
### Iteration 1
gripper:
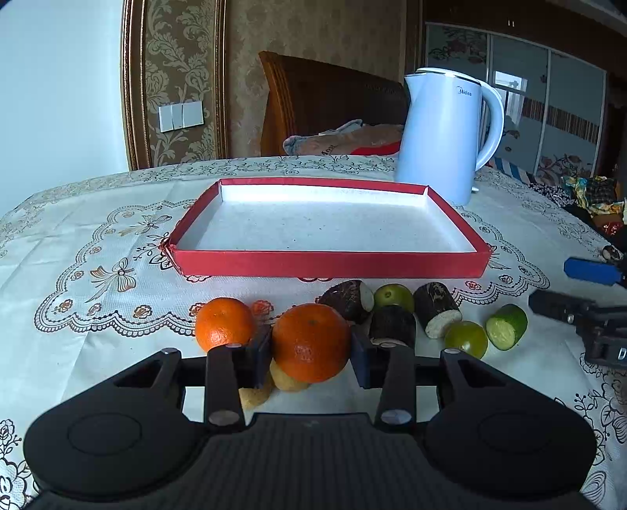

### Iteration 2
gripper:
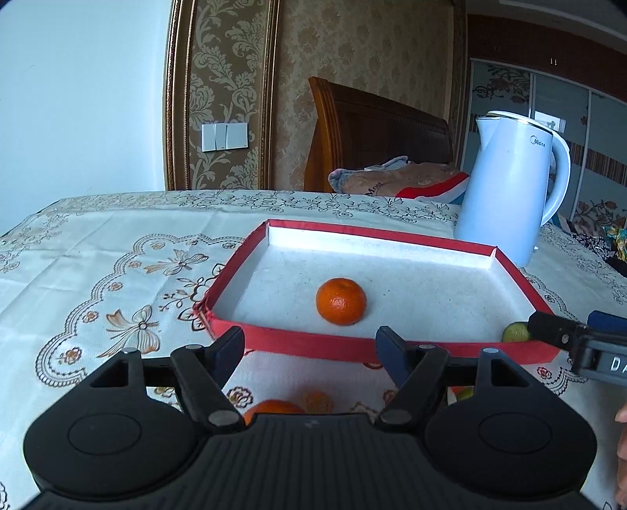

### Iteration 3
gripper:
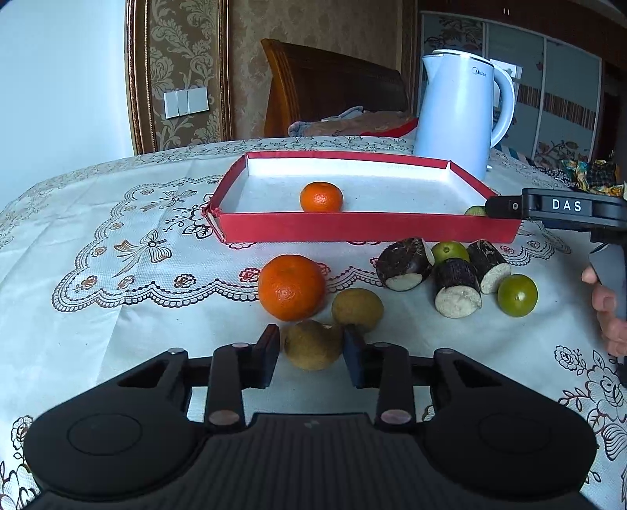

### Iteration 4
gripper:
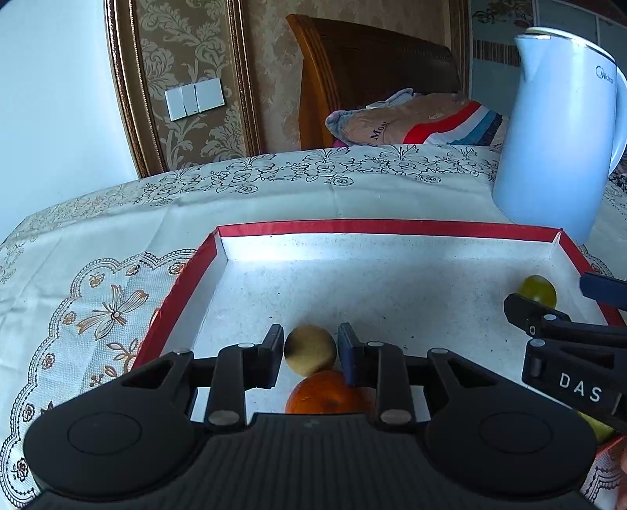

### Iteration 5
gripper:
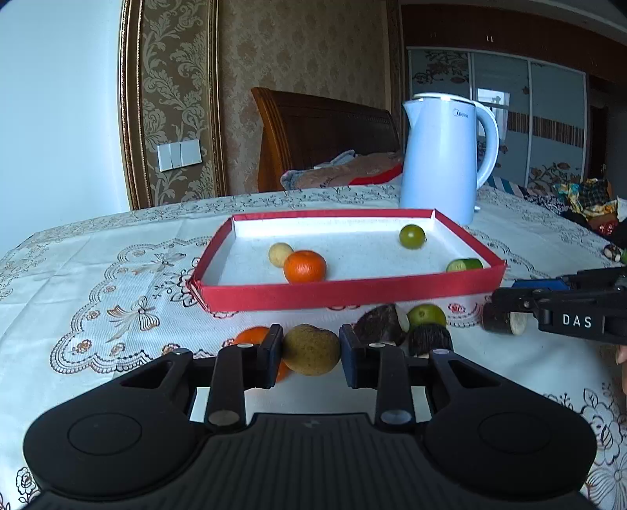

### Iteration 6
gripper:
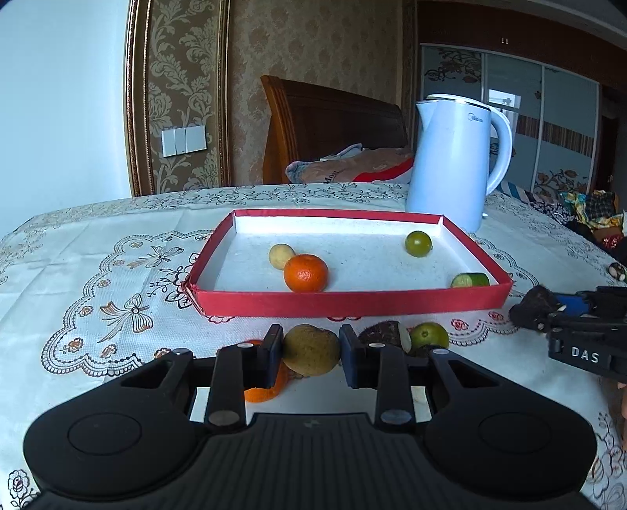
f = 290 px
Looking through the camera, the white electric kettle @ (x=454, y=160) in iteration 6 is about 42.8 cm away.
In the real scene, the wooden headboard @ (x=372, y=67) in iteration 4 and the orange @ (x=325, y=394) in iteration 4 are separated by 139.3 cm, point to point.
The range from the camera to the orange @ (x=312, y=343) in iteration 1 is 12.9 cm.
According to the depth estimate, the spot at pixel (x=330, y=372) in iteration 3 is 15.4 cm from the camera.
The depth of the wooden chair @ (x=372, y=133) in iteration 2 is 140.0 cm.
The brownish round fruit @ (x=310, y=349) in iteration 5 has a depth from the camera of 13.5 cm.
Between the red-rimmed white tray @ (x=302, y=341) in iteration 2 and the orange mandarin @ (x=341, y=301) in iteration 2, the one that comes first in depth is the red-rimmed white tray.
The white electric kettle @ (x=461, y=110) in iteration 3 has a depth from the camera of 40.7 cm.
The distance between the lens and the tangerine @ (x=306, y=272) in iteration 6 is 27.7 cm.
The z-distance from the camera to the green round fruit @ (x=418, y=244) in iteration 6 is 35.3 cm.
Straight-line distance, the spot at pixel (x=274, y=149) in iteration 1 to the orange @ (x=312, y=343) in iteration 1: 125.9 cm.
